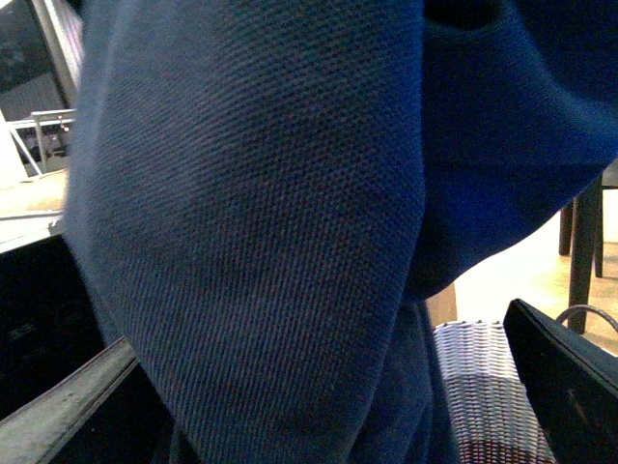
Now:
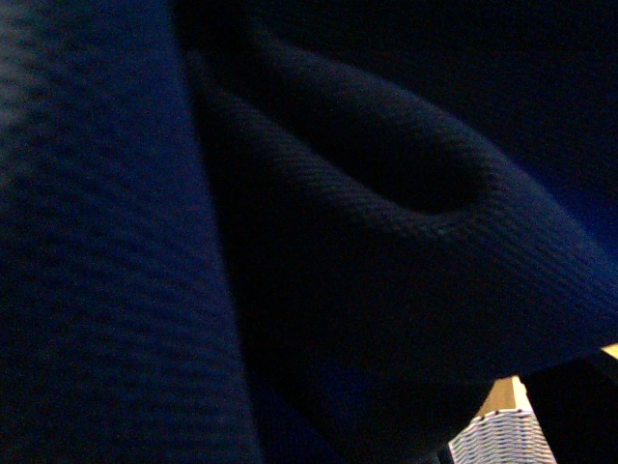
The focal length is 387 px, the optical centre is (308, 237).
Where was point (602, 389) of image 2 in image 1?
on the gripper
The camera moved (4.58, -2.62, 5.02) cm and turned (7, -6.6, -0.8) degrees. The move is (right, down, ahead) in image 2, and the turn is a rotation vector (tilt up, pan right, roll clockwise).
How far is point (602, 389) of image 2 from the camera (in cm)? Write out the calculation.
In image 1: it moves with the camera, so can't triangulate
Depth ≈ 7.1 cm
